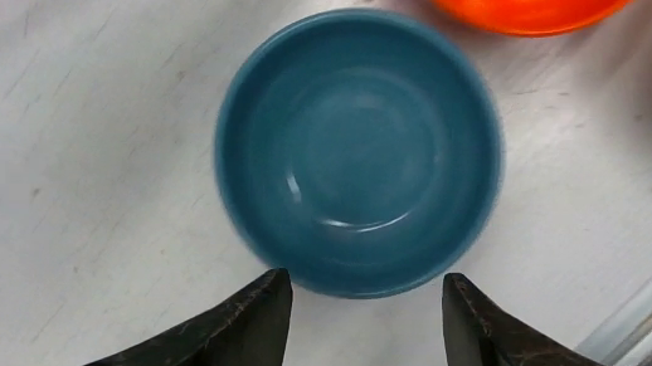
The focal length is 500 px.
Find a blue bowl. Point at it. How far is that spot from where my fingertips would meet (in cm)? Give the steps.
Where the fingertips would meet: pixel (364, 284), depth: about 14.9 cm
Blue bowl: pixel (358, 151), depth: about 23.6 cm
Ahead = object depth - fingertip depth = 23.6 - 14.9 = 8.7 cm
Right of the fingertips: about -0.6 cm
Down from the fingertips: about -5.3 cm
Distance = sqrt(ahead^2 + right^2 + down^2) = sqrt(8.7^2 + (-0.6)^2 + (-5.3)^2) = 10.2 cm
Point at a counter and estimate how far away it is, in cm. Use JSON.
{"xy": [102, 174], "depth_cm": 24.1}
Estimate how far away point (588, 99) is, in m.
0.236
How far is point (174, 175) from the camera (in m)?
0.242
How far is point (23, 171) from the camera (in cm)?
24.0
